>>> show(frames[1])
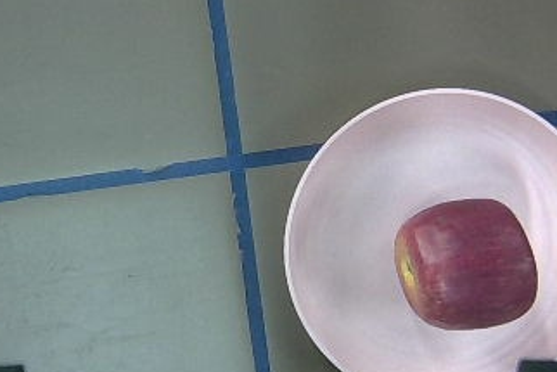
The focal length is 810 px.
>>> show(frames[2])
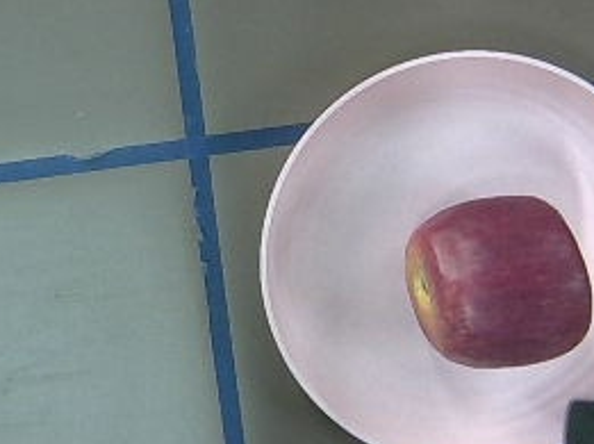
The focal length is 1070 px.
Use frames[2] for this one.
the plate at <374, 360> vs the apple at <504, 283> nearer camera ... apple
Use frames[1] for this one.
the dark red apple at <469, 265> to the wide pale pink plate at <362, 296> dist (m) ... 0.09
